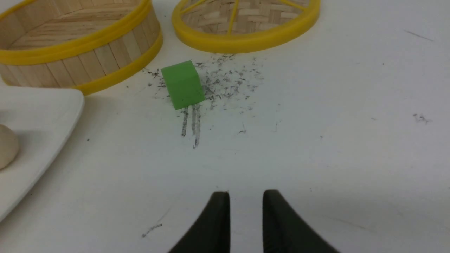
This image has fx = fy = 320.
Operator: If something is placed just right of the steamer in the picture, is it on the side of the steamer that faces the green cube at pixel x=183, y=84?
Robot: yes
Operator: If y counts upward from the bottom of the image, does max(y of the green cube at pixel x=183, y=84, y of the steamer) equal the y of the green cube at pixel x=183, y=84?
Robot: no
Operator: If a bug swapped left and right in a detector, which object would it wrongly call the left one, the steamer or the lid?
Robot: the lid
